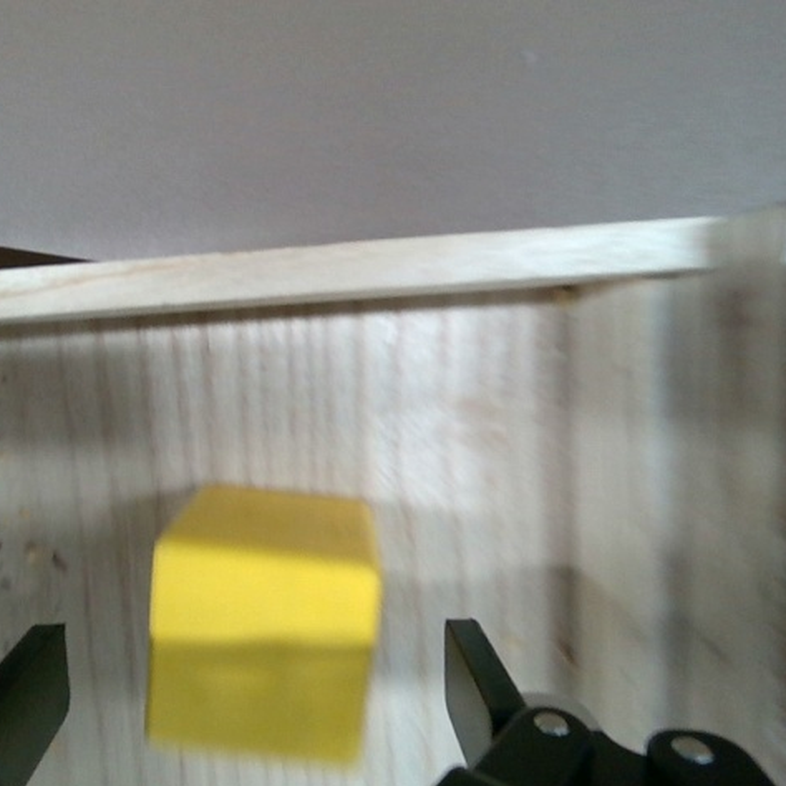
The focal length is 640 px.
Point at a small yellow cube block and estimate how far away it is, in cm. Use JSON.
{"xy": [262, 621], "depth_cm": 15.0}
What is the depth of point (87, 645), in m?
0.216
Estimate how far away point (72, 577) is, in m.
0.213
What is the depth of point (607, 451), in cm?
17.1
